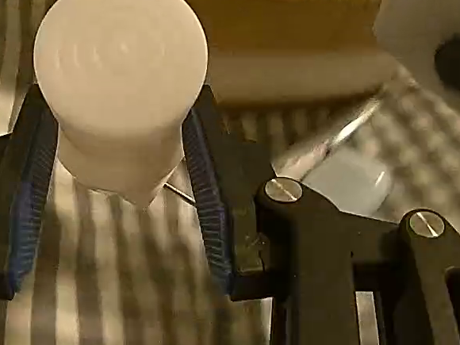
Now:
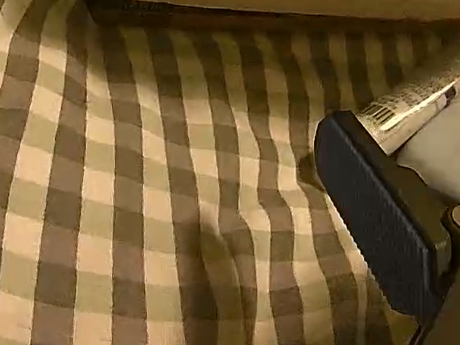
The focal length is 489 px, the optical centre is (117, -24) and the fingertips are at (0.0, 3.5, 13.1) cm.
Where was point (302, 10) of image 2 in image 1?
[221, 102]
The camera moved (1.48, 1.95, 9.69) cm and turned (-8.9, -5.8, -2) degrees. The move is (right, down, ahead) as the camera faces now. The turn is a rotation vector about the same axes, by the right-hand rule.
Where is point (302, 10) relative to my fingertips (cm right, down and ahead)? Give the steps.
Same point in image 1: (221, 102)
Lens distortion: too large to triangulate
Estimated depth ≈ 17.9 cm
Right of the camera ≈ 7.2 cm
Down from the camera ≈ 1.3 cm
From the fingertips = (right, down, depth) − fingertips = (7.2, 1.3, 17.9) − (0.0, 3.5, 13.1) = (7.2, -2.2, 4.8) cm
Between the fingers? no
